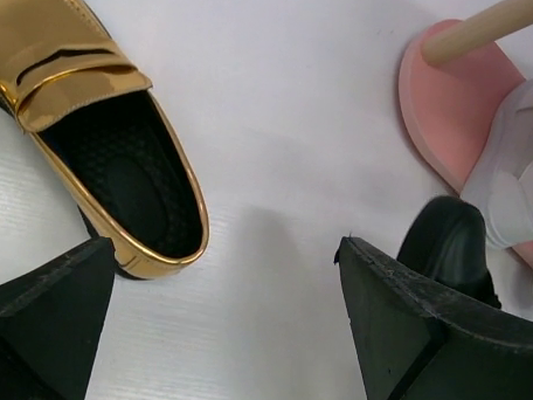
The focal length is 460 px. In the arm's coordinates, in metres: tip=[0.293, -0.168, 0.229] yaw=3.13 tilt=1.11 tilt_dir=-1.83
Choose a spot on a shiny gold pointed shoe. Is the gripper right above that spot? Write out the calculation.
Shiny gold pointed shoe: at (32, 43)
Going straight down, the gripper lands at: (135, 258)
Offset right in the picture ≈ -0.063 m
Offset up in the picture ≈ 0.129 m
Picture right, in the arm's axes = (cos(yaw), sin(yaw)) = (cos(3.13), sin(3.13)) = (-1.000, 0.012)
Picture up, in the arm's axes = (-sin(yaw), cos(yaw)) = (-0.012, -1.000)
Move = offset right × picture right + offset up × picture up = -0.063 × (-1.000, 0.012) + 0.129 × (-0.012, -1.000) = (0.061, -0.130) m
Target = tip + move = (0.293, -0.168) + (0.061, -0.130) = (0.354, -0.298) m
Length of the move = √(0.061² + (-0.130)²) = 0.144 m
Lined up (within 0.02 m)? 0.144 ≥ 0.02, so no
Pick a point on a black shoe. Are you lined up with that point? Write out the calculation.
Black shoe: at (444, 242)
Going straight down, the gripper lands at: (135, 258)
Offset right in the picture ≈ 0.157 m
Offset up in the picture ≈ 0.008 m
Picture right, in the arm's axes = (cos(yaw), sin(yaw)) = (cos(3.13), sin(3.13)) = (-1.000, 0.012)
Picture up, in the arm's axes = (-sin(yaw), cos(yaw)) = (-0.012, -1.000)
Move = offset right × picture right + offset up × picture up = 0.157 × (-1.000, 0.012) + 0.008 × (-0.012, -1.000) = (-0.157, -0.006) m
Target = tip + move = (0.293, -0.168) + (-0.157, -0.006) = (0.136, -0.174) m
Length of the move = √((-0.157)² + (-0.006)²) = 0.157 m
Lined up (within 0.02 m)? 0.157 ≥ 0.02, so no
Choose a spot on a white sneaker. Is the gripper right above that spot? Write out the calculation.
White sneaker: at (525, 184)
Going straight down, the gripper lands at: (135, 258)
Offset right in the picture ≈ 0.356 m
Offset up in the picture ≈ 0.070 m
Picture right, in the arm's axes = (cos(yaw), sin(yaw)) = (cos(3.13), sin(3.13)) = (-1.000, 0.012)
Picture up, in the arm's axes = (-sin(yaw), cos(yaw)) = (-0.012, -1.000)
Move = offset right × picture right + offset up × picture up = 0.356 × (-1.000, 0.012) + 0.070 × (-0.012, -1.000) = (-0.357, -0.066) m
Target = tip + move = (0.293, -0.168) + (-0.357, -0.066) = (-0.064, -0.234) m
Length of the move = √((-0.357)² + (-0.066)²) = 0.363 m
Lined up (within 0.02 m)? 0.363 ≥ 0.02, so no
